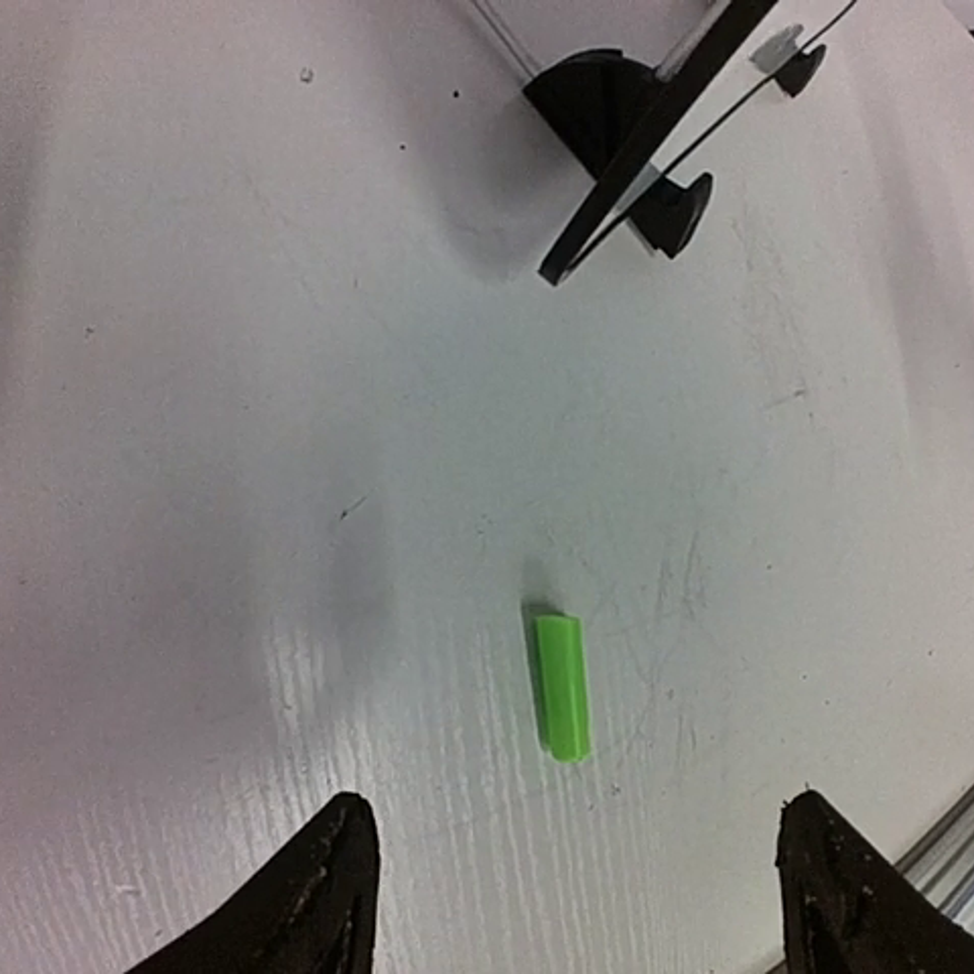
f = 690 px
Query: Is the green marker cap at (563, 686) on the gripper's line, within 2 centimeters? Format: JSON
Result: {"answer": false}
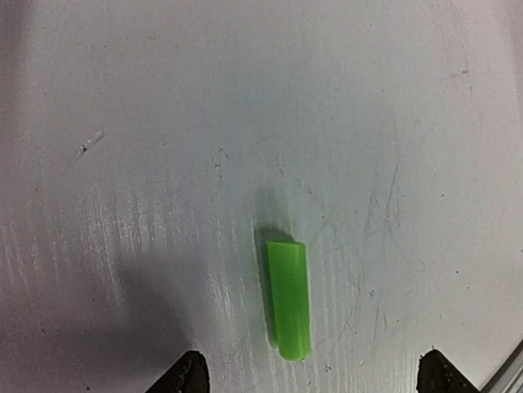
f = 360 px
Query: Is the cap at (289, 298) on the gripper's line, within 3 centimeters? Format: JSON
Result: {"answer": true}
